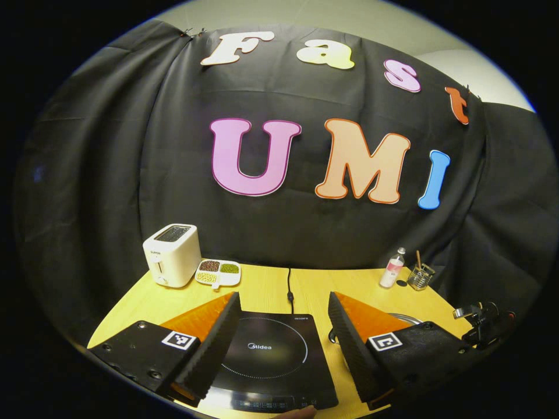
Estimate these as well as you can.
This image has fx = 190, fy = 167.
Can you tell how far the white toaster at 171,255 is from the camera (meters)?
Roughly 0.433 m from the viewpoint.
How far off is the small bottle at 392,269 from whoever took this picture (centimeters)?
Its depth is about 53.6 cm.
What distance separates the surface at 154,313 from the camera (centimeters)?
The surface at 154,313 sits about 33.2 cm away.
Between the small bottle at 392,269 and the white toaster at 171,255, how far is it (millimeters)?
Around 706 mm.
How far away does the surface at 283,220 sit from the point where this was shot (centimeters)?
About 65.4 cm.
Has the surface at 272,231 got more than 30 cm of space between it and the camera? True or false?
true
